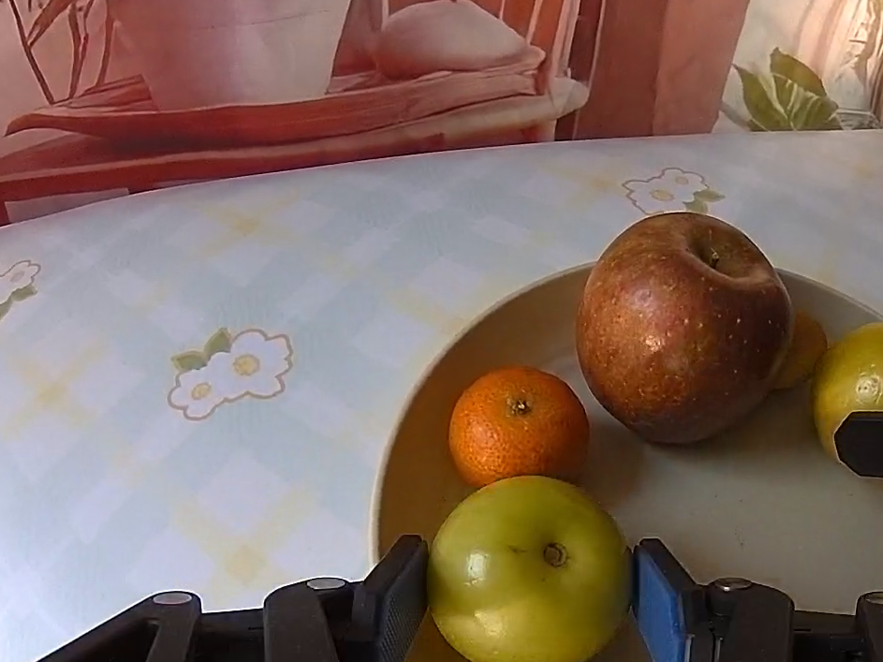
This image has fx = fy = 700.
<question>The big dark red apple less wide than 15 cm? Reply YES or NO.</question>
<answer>YES</answer>
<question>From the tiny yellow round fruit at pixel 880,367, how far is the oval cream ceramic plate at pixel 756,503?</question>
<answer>roughly 5.5 cm</answer>
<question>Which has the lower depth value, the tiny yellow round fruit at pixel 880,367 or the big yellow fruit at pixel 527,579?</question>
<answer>The big yellow fruit, by the look of it.</answer>
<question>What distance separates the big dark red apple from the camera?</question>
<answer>17.7 cm or so.</answer>
